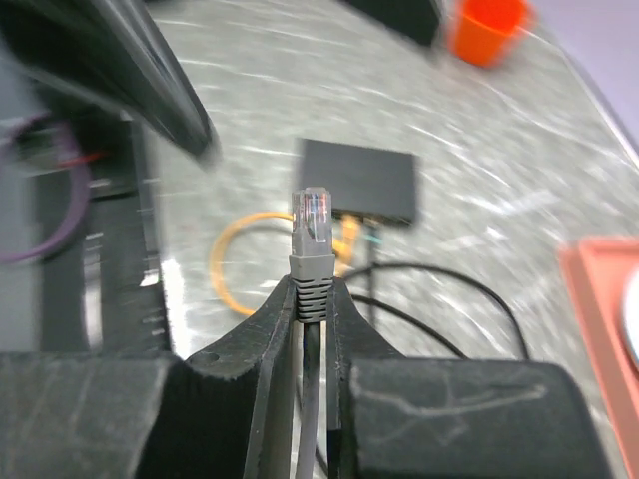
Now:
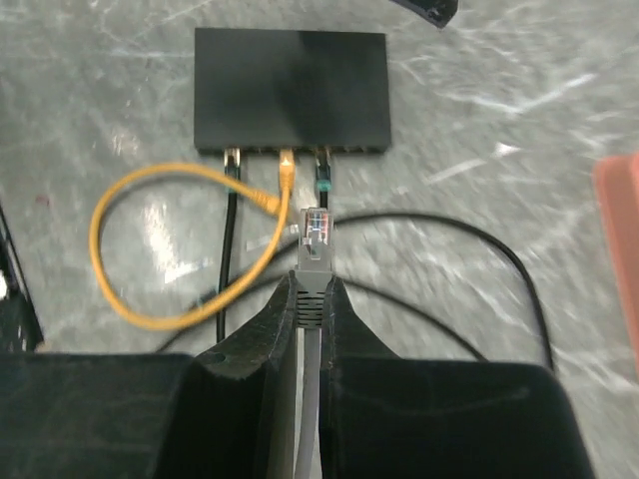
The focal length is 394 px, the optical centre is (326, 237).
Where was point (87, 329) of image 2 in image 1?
[200, 315]
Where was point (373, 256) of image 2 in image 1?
[404, 293]
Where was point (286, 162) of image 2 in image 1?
[349, 221]
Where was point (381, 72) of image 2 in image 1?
[414, 175]
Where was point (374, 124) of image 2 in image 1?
[408, 204]
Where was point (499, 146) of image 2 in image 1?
[490, 230]
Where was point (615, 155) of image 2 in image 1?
[574, 249]
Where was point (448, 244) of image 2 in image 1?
[456, 291]
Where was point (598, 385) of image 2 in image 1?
hidden
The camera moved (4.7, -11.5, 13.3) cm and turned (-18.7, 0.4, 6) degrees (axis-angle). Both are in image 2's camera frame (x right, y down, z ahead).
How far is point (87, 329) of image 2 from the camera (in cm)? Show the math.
In image 1: (200, 315)
Lens distortion: small
Without the rotation = (200, 315) rotated by (18.7, -0.4, -6) degrees = (201, 198)
Shift in y = 198 - 329 = -131 px
Pixels from centre = 198 - 237 = -39 px
Depth = (focal length × move down - pixels from centre × move ahead) / shift = (394 × (-11.5) - (-39) × 13.3) / (-131) = (-4531 - (-518.7)) / (-131) = -4012.3 / (-131) = 30.6 cm
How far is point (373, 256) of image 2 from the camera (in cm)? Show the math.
In image 1: (404, 293)
Lens distortion: small
Without the rotation = (404, 293) rotated by (18.7, -0.4, -6) degrees = (401, 155)
Shift in y = 155 - 256 = -101 px
Pixels from centre = 155 - 237 = -82 px
Depth = (focal length × move down - pixels from centre × move ahead) / shift = (394 × (-11.5) - (-82) × 13.3) / (-101) = (-4531 - (-1090.6)) / (-101) = -3440.4 / (-101) = 34.1 cm
